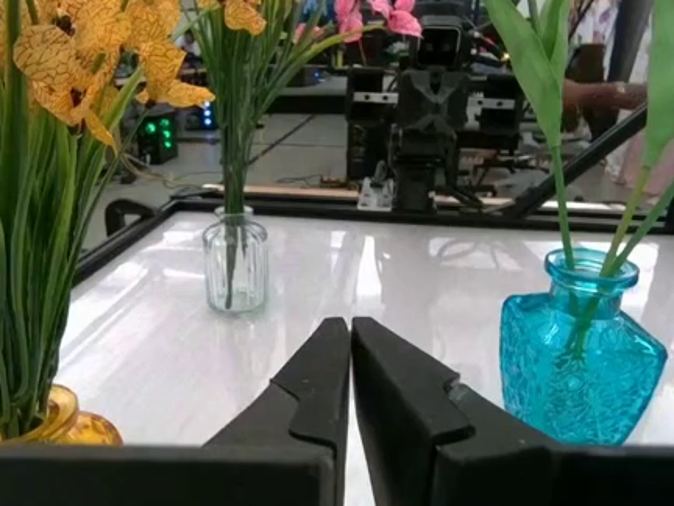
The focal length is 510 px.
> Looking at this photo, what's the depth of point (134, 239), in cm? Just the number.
65
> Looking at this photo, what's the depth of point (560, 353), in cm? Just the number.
28
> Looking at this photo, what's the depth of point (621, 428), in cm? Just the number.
29
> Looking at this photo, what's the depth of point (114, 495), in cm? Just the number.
3
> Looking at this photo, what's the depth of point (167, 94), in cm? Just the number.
18
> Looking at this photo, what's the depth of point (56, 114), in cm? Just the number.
13
